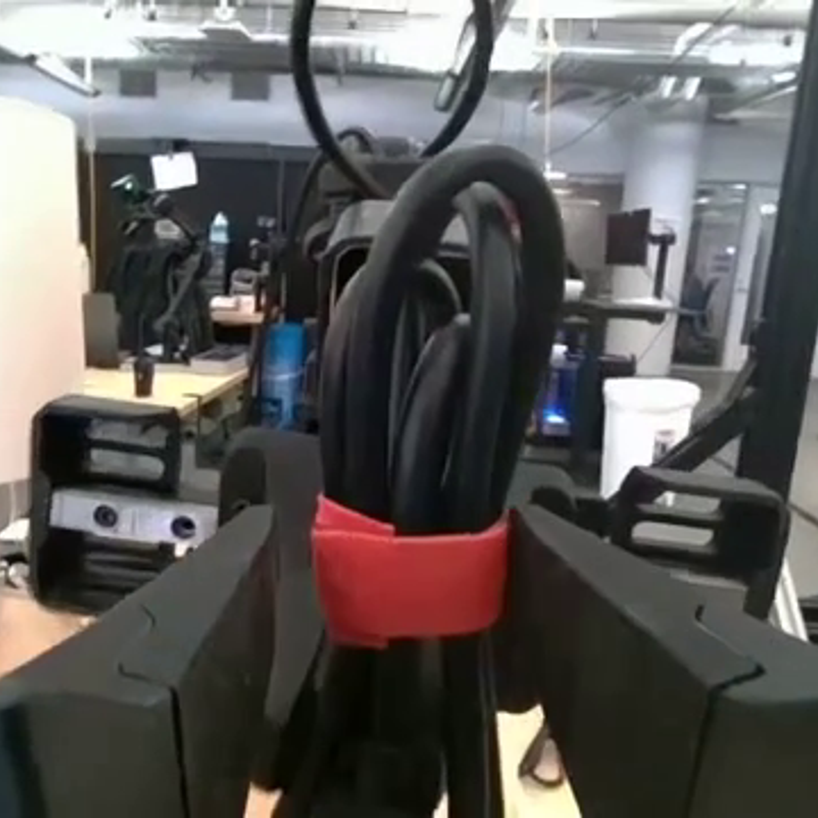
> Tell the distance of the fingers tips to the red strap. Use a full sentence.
Measured from the fingertips, the red strap is 1.4 cm away.
